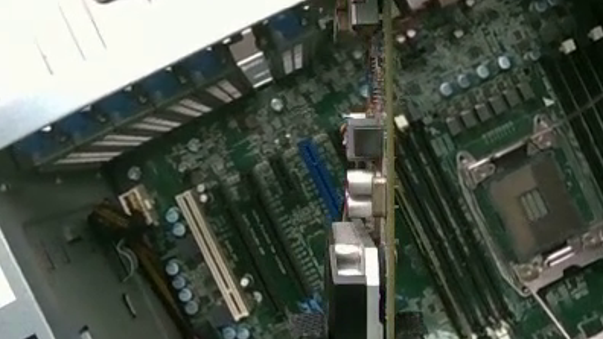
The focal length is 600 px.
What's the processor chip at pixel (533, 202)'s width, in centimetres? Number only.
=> 4.7
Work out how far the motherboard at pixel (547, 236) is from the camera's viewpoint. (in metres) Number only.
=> 0.387
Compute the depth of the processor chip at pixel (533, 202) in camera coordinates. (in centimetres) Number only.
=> 38.7
